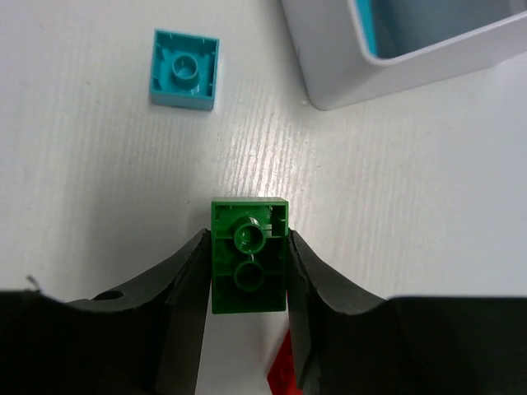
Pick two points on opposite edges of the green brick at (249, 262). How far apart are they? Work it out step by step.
True size ≈ 4.8 cm
Edges: (249, 197), (249, 312)
Apparent size = 312 - 197 = 115 px
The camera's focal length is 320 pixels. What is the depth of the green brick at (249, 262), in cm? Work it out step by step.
Distance from the camera = focal length · true size / apparent size = 320 · 4.8 / 115 = 13.4 cm
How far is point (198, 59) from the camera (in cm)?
16.8
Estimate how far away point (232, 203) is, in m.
0.131
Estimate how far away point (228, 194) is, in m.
0.185
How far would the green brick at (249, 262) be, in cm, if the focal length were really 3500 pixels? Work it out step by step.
Distance from the camera = focal length · true size / apparent size = 3500 · 4.8 / 115 = 146.1 cm
